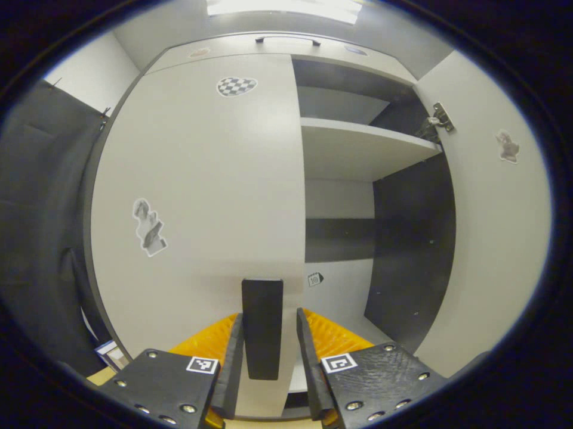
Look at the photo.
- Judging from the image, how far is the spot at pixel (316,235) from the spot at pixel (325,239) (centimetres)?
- approximately 1.3 cm
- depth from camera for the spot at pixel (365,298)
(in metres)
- approximately 0.225 m
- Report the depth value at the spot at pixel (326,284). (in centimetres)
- approximately 23.1 cm
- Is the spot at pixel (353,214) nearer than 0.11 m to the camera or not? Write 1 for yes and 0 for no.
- 0
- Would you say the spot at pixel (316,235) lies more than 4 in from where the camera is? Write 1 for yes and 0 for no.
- 1
